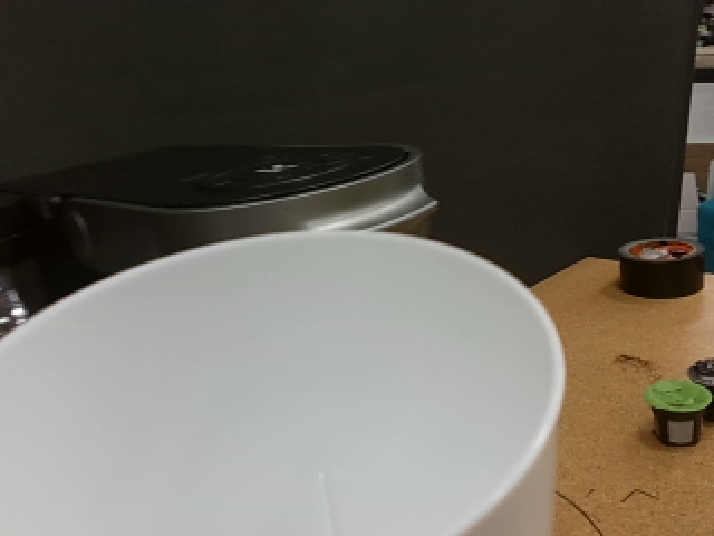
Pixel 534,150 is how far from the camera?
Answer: 34.2 inches
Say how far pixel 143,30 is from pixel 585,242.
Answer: 27.6 inches
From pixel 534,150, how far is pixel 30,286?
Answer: 26.4 inches
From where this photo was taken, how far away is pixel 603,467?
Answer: 21.8 inches
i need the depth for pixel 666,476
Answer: 21.0 inches
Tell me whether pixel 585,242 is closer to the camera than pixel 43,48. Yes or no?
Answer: no
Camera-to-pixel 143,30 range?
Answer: 21.4 inches
